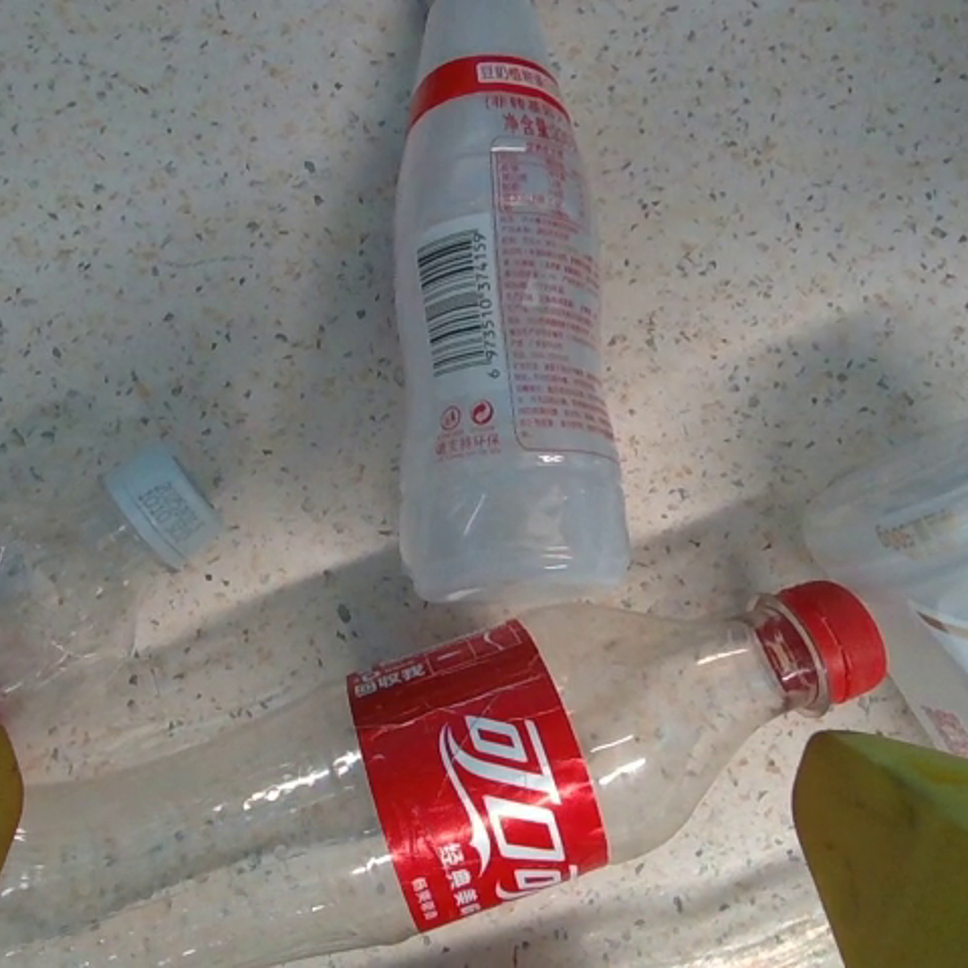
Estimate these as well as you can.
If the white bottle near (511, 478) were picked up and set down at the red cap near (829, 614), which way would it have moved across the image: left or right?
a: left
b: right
b: right
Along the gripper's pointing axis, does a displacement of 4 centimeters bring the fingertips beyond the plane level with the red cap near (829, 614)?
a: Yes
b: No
b: No
